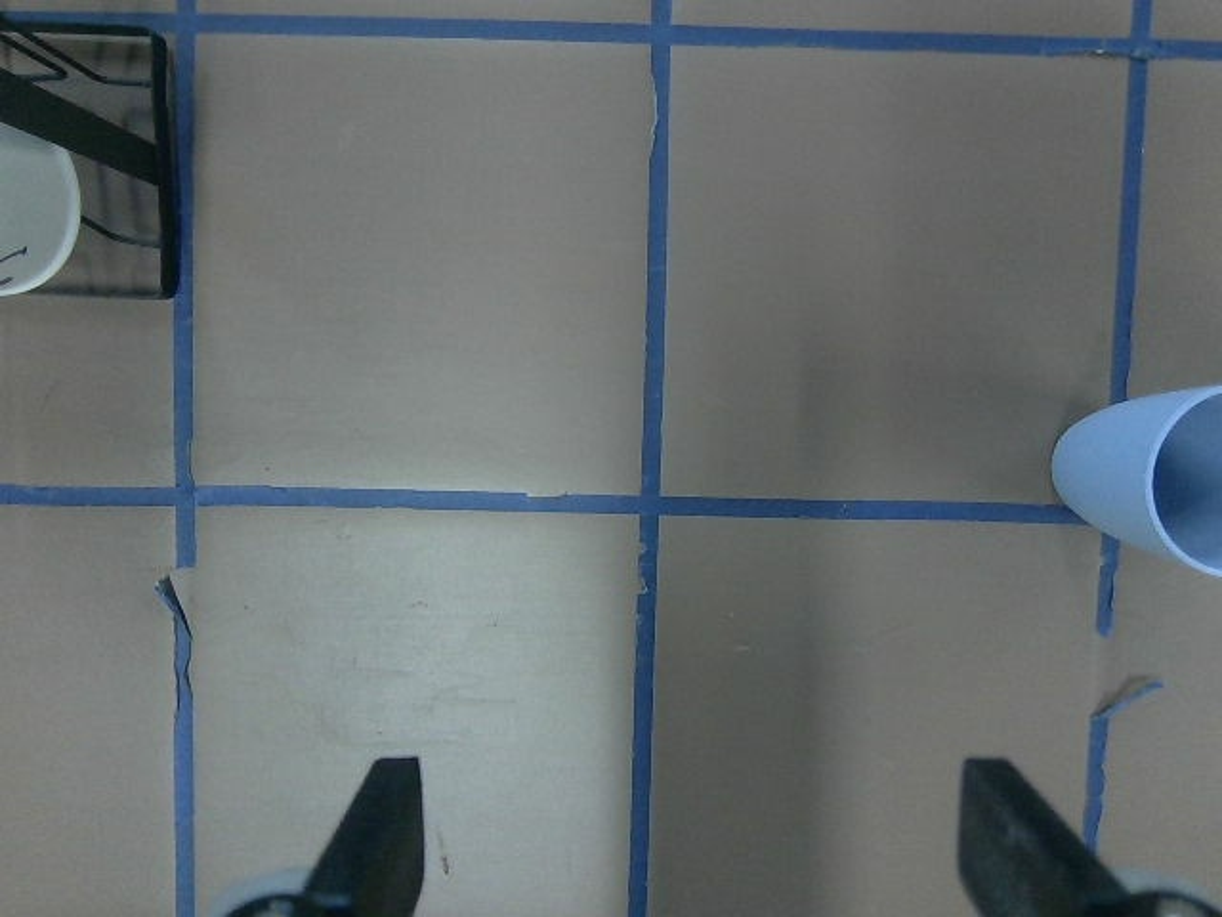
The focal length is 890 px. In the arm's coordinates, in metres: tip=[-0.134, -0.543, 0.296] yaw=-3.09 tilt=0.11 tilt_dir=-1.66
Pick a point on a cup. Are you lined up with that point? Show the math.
Cup: at (1138, 463)
Where the gripper would land: (637, 568)
Gap right in the picture ≈ 0.204 m
Gap up in the picture ≈ 0.052 m
Picture right, in the arm's axes = (cos(yaw), sin(yaw)) = (cos(-3.09), sin(-3.09)) = (-0.999, -0.052)
Picture up, in the arm's axes = (-sin(yaw), cos(yaw)) = (0.052, -0.999)
Move = gap right × picture right + gap up × picture up = 0.204 × (-0.999, -0.052) + 0.052 × (0.052, -0.999) = (-0.201, -0.063) m
Goal = tip + move = (-0.134, -0.543) + (-0.201, -0.063) = (-0.335, -0.606) m
Distance to move = √((-0.201)² + (-0.063)²) = 0.211 m
Lined up (within 0.02 m)? 0.211 ≥ 0.02, so no
